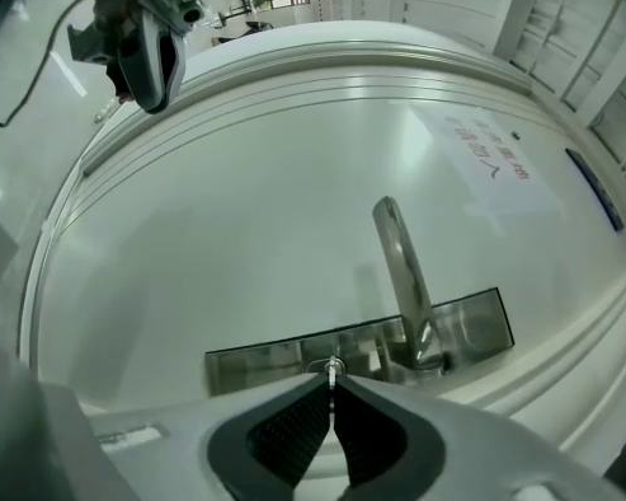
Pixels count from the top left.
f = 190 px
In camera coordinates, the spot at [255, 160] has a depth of 29.9 centimetres.
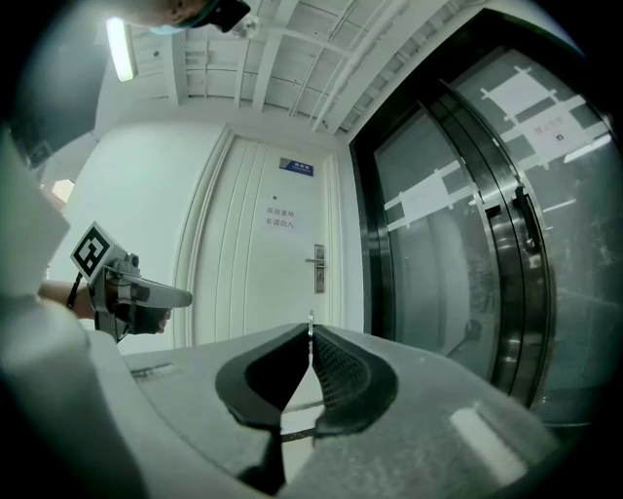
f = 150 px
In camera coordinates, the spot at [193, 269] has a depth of 65.5 centimetres.
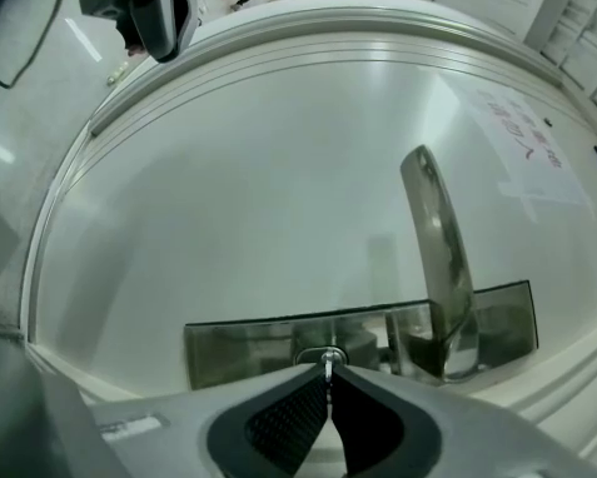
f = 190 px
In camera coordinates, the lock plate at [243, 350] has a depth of 13.3 centimetres.
